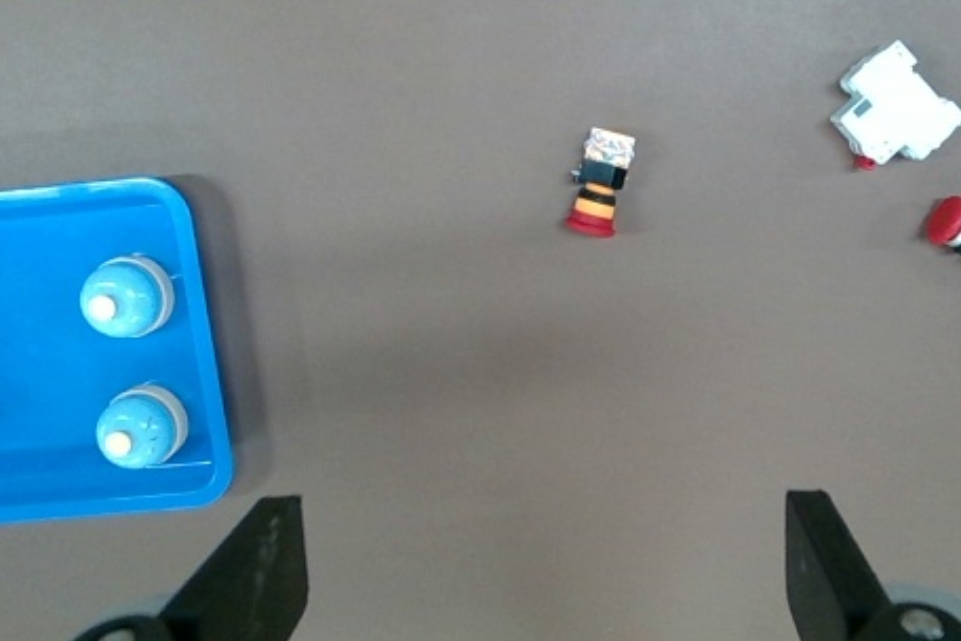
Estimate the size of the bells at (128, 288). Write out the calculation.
Physical span ≈ 6.3 cm
Endpoints: (128, 256), (128, 338)
Apparent span = 338 - 256 = 82 px
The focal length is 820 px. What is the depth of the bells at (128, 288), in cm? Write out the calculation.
Distance = focal length * physical span / apparent span = 820 * 6.3 / 82 = 63.0 cm
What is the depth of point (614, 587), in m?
0.661
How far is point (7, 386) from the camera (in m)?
0.660
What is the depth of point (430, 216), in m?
0.628
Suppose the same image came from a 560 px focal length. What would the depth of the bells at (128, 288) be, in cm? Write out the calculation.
Distance = focal length * physical span / apparent span = 560 * 6.3 / 82 = 43.0 cm
